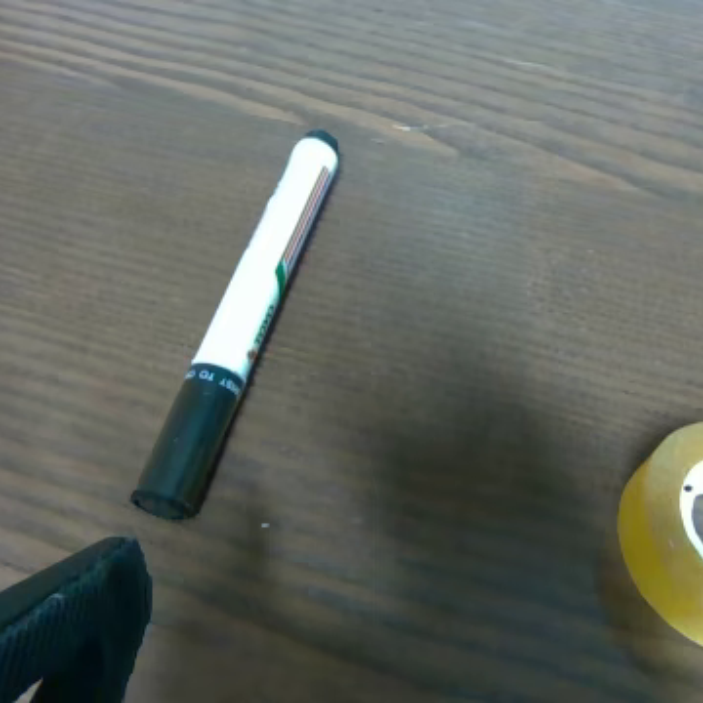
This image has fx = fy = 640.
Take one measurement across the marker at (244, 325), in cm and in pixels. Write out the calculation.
Actual size ≈ 1.5 cm
Edge pixels: (215, 313), (265, 335)
Apparent size = √((265 - 215)² + (335 - 313)²) = 55 px
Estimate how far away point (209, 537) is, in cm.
15.9
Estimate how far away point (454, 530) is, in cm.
16.6
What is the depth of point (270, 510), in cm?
16.5
